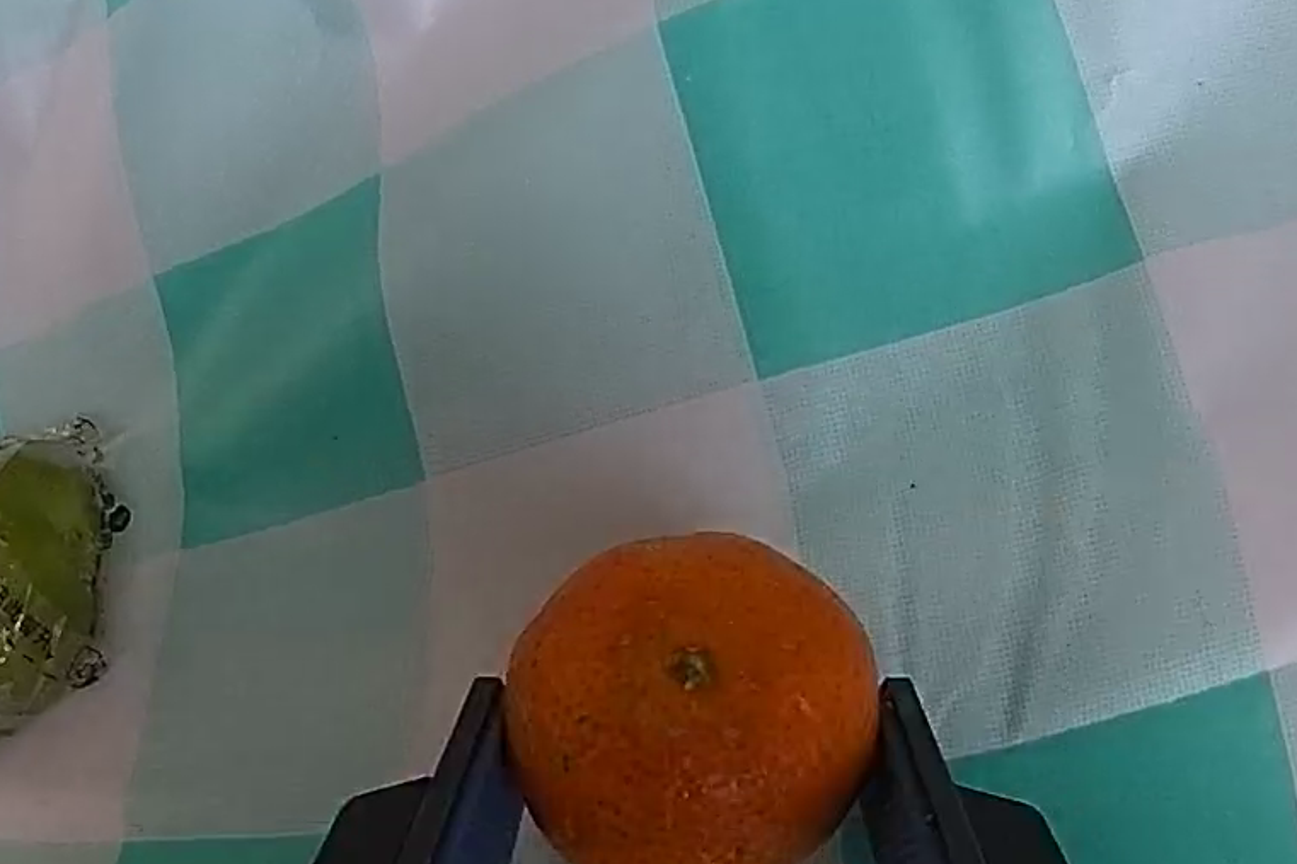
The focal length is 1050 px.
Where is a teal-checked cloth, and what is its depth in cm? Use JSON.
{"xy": [1239, 41], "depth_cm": 13.2}
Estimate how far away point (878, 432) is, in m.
0.148
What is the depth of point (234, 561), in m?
0.179
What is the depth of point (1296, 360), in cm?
12.6
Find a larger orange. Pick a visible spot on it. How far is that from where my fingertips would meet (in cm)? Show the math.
Where the fingertips would meet: at (700, 743), depth ≈ 12.9 cm
Larger orange: at (689, 694), depth ≈ 10.2 cm
Ahead = object depth − fingertip depth = 10.2 − 12.9 = -2.7 cm
Right of the fingertips ≈ -0.1 cm
Down from the fingertips ≈ -1.3 cm
Total distance = √(ahead² + right² + down²) = √((-2.7)² + (-0.1)² + (-1.3)²) = 3.0 cm
